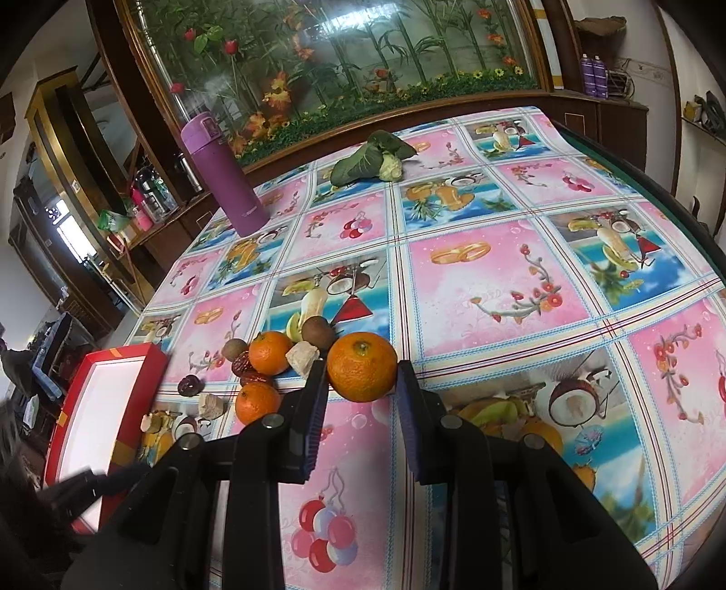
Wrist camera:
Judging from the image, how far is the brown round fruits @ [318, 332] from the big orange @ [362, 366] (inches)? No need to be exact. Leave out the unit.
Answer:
4
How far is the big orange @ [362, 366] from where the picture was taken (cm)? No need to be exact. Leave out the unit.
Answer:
11
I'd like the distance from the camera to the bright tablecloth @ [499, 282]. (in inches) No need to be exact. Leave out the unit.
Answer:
8
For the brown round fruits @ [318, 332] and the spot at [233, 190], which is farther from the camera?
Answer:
spot at [233, 190]
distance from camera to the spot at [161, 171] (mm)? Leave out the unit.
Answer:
1177
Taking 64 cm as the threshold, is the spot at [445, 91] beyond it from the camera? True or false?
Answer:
True.
